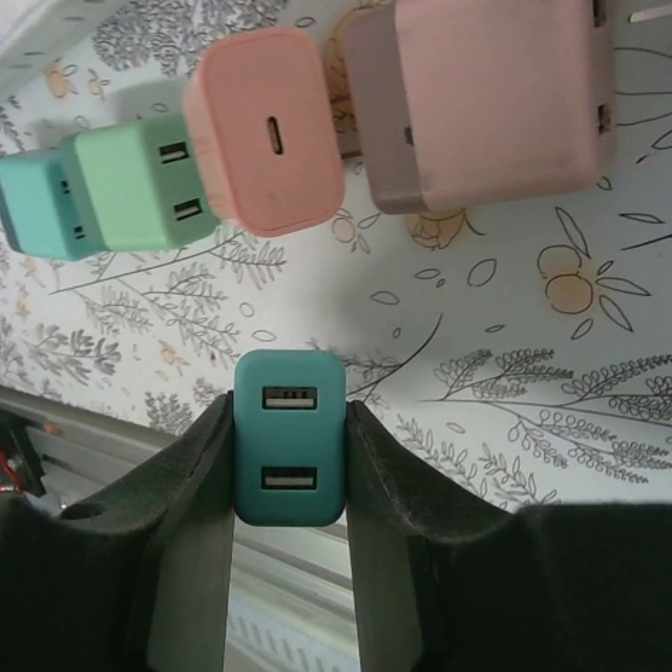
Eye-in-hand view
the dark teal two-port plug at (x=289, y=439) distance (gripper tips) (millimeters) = 24
